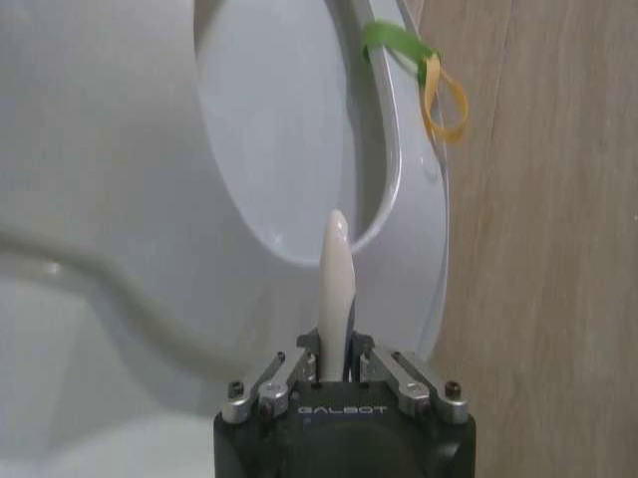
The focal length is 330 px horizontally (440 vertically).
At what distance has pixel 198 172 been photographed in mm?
201

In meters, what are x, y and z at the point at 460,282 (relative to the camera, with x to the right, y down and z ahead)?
(0.264, 0.053, 0.619)

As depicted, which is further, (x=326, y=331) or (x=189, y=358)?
(x=189, y=358)

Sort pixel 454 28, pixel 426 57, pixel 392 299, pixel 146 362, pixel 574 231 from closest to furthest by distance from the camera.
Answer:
1. pixel 146 362
2. pixel 392 299
3. pixel 426 57
4. pixel 574 231
5. pixel 454 28

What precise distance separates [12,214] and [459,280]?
627 millimetres

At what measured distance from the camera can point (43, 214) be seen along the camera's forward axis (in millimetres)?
168

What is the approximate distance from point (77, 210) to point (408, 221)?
10.11 inches

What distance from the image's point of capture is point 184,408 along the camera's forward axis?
0.24 metres

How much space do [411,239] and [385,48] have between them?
0.17 metres

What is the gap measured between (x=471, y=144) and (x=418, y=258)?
45.2 centimetres

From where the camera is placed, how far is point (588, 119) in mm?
529

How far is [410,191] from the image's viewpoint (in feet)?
1.04

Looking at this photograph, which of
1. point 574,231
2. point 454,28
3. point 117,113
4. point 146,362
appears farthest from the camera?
point 454,28

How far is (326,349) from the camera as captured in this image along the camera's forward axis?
0.17 metres

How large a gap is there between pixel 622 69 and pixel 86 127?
71.9 cm

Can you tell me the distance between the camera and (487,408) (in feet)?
1.75

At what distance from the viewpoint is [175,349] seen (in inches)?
9.16

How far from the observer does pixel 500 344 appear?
54.5 cm

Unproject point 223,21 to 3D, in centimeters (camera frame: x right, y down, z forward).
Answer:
(-9.3, -15.8, 29.9)

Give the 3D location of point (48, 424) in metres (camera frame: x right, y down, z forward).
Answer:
(-0.156, 0.076, 0.180)

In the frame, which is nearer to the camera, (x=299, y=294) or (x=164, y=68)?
(x=164, y=68)

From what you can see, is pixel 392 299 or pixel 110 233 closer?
pixel 110 233

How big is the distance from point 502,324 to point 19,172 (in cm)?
61.8
